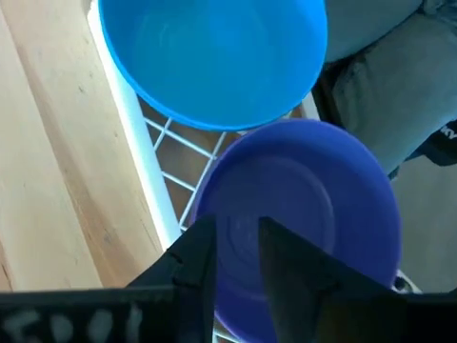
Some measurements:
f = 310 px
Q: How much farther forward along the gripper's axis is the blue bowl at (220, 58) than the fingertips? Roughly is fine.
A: 11 centimetres
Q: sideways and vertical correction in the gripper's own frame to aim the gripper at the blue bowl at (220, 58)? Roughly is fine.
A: left 1 centimetre and up 6 centimetres
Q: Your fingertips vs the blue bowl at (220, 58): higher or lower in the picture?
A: lower
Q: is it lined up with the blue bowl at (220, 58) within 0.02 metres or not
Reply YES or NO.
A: NO
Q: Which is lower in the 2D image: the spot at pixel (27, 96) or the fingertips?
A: the fingertips
